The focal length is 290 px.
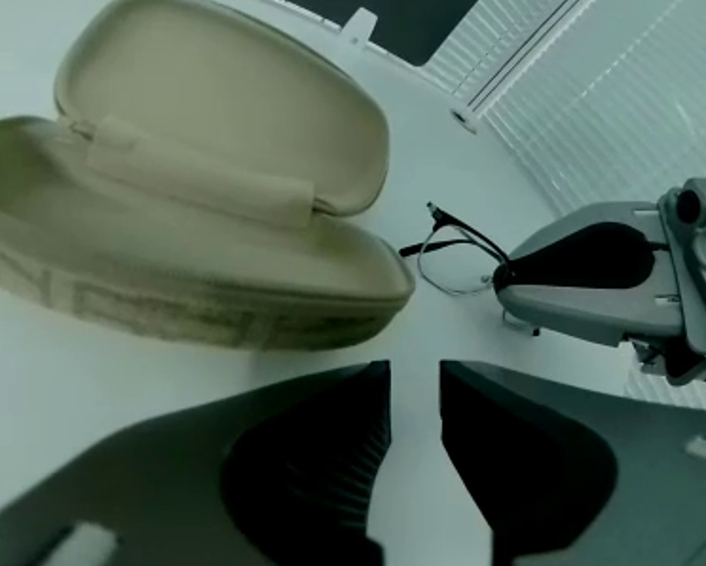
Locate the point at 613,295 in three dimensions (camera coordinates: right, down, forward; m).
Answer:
(0.121, 0.012, 0.103)

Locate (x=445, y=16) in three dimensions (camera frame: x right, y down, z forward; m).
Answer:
(0.131, -0.431, 0.323)

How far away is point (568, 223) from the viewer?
0.139m

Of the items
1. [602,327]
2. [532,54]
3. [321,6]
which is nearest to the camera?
[602,327]

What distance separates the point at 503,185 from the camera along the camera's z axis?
0.348m

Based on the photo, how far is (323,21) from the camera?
1.041 feet

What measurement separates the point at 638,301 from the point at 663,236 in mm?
45

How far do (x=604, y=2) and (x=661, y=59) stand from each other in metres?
0.180

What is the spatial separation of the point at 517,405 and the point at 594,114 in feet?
1.992

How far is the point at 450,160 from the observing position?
301mm

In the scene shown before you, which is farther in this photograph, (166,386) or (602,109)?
(602,109)

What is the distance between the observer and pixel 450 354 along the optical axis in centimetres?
16.1

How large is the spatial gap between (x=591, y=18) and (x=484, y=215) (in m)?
0.553

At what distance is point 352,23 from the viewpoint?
32.2 cm

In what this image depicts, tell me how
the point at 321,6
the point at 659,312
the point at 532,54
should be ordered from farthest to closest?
the point at 532,54 → the point at 321,6 → the point at 659,312

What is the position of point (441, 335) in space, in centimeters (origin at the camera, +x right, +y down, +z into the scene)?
(5.1, 3.2, 16.5)

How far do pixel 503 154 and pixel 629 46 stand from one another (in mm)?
353

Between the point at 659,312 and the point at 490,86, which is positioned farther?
the point at 490,86

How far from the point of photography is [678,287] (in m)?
0.081

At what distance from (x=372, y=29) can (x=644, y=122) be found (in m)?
0.515

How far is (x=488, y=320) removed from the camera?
0.194 metres

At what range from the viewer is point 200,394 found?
4.08 inches

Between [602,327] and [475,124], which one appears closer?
[602,327]
